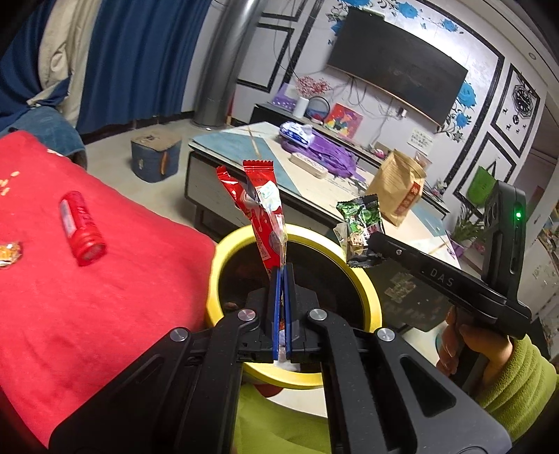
Range to point (134, 104)?
The camera is 1.361 metres from point (134, 104).
Can you tell me whether point (250, 211) or point (429, 217) is closer to the camera?
The nearer one is point (250, 211).
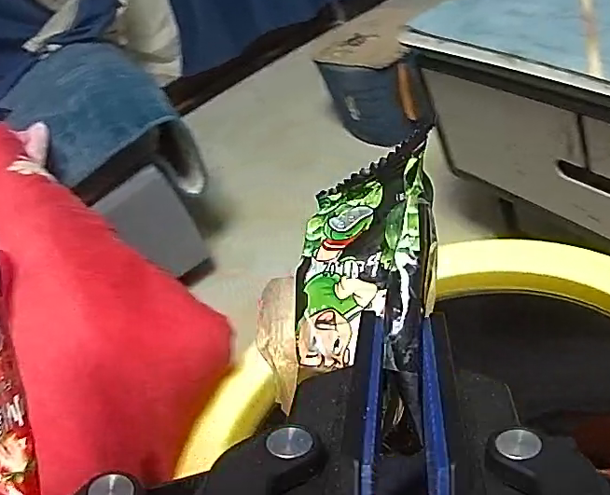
Range to point (22, 433)?
The camera is 0.156 metres from point (22, 433).
Can you tell me whether point (502, 175) or point (543, 85) is closer to the camera?
The nearer one is point (543, 85).
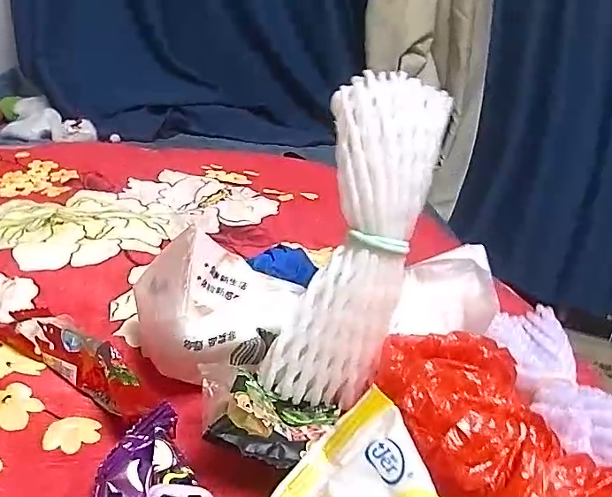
Range to point (454, 448)?
The camera is 0.168 metres from point (454, 448).
Can you tell me whether point (591, 301) or point (506, 291) is closer to the camera?
The nearer one is point (506, 291).
